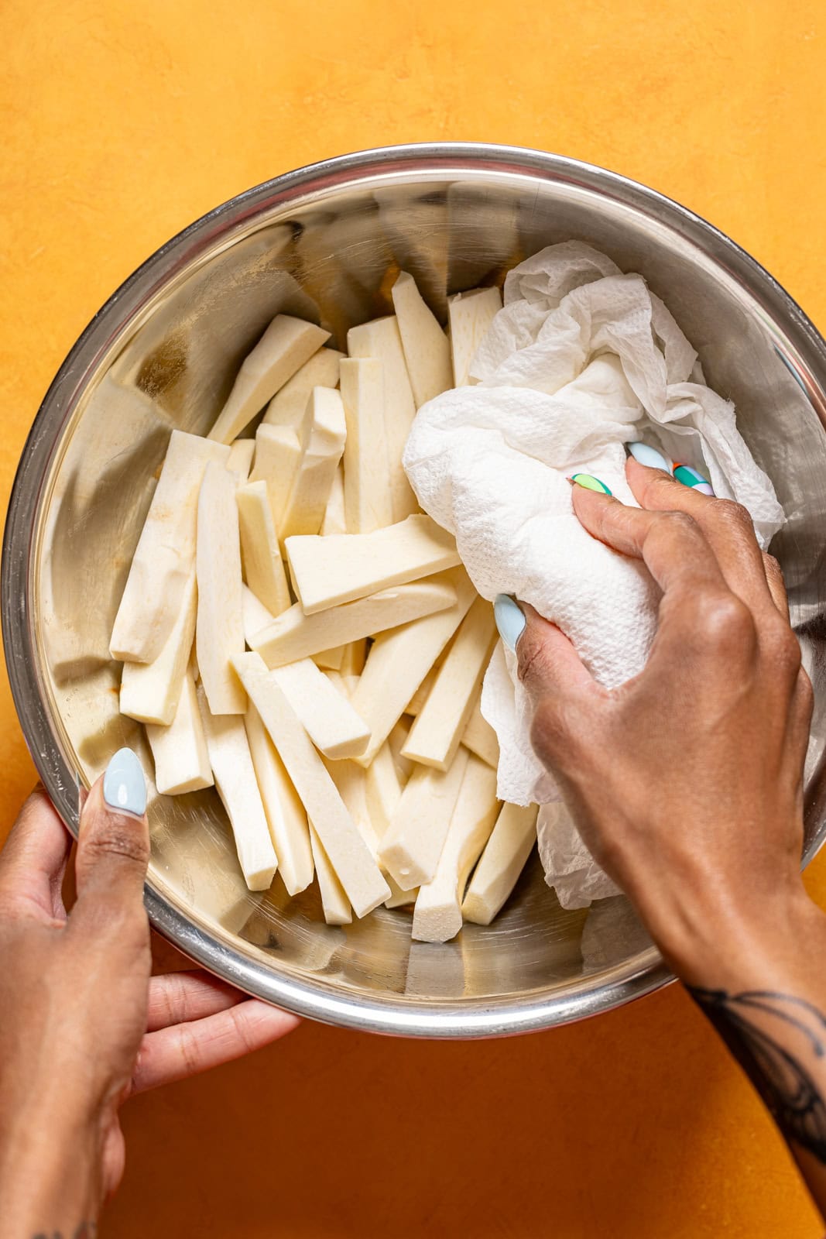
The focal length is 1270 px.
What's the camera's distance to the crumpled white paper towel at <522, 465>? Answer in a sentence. That's 44.9 cm.
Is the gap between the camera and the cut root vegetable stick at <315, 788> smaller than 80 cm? Yes.
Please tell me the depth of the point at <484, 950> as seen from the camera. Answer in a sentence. It's roughly 46.1 cm from the lens.
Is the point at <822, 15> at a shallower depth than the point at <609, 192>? No.
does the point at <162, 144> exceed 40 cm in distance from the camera Yes.
